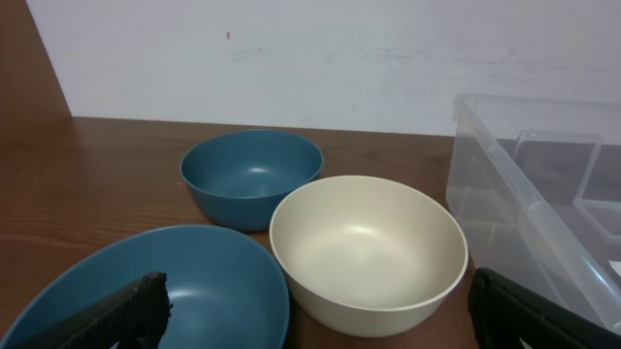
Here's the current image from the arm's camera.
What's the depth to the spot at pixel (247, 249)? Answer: roughly 26.0cm
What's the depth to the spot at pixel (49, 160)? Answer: roughly 49.1cm
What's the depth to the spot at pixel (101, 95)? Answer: roughly 60.8cm
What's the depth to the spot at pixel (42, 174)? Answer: roughly 45.7cm
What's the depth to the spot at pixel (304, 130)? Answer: roughly 60.9cm
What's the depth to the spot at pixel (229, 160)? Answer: roughly 44.1cm
